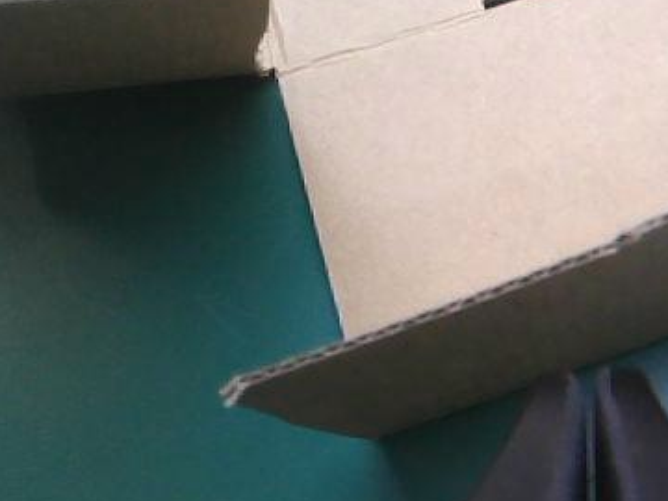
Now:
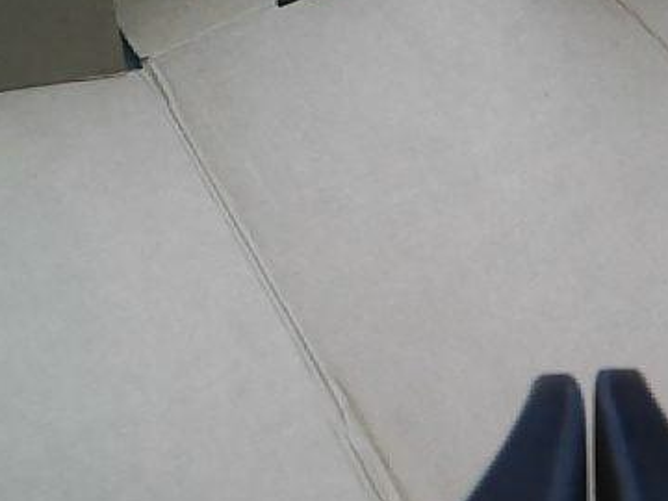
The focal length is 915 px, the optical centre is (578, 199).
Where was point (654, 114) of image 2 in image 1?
out of view
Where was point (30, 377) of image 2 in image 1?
out of view
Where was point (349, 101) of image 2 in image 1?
out of view
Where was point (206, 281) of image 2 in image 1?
out of view
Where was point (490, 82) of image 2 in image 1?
out of view
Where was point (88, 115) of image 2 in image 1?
out of view
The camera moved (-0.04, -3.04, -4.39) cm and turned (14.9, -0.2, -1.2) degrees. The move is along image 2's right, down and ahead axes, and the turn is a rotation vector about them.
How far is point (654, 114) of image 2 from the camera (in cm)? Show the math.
Match in image 1: out of view, so can't triangulate
Depth ≈ 36.1 cm
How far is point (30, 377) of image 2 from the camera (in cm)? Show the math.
Match in image 1: out of view, so can't triangulate
Depth ≈ 30.0 cm
